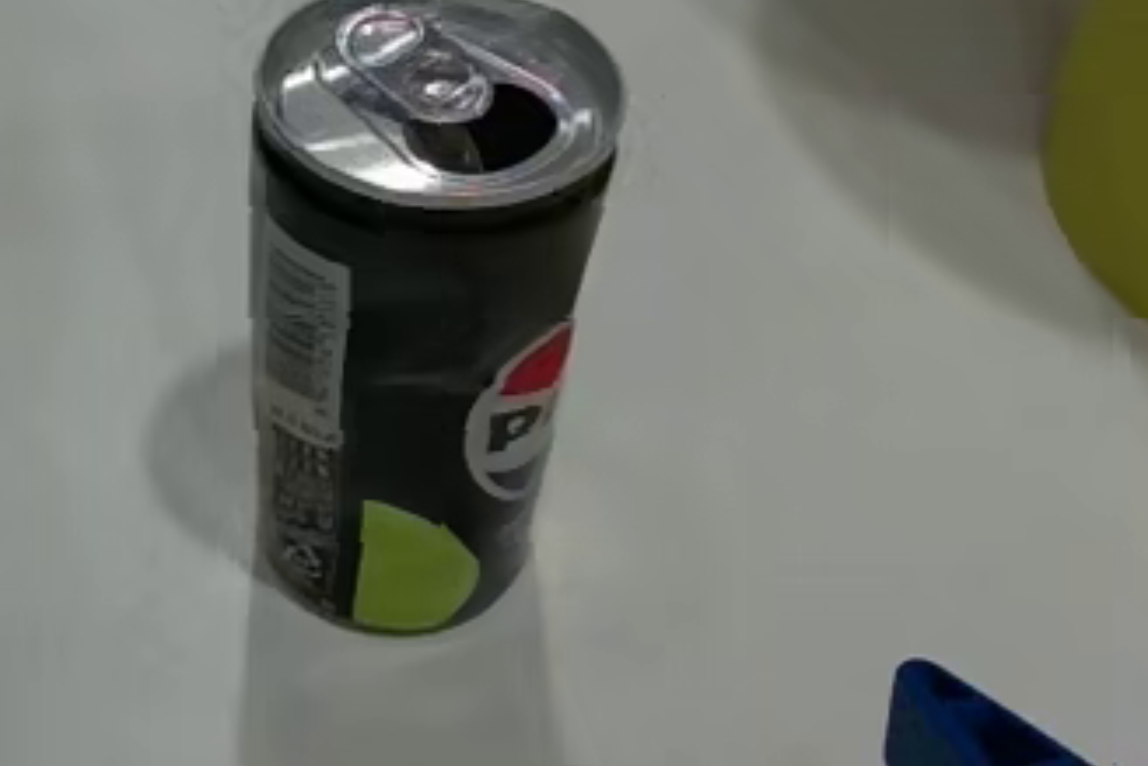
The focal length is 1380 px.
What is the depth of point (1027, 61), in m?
0.39
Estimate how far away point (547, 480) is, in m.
0.27
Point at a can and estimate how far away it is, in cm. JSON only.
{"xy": [421, 215], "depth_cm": 17.4}
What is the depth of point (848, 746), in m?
0.23
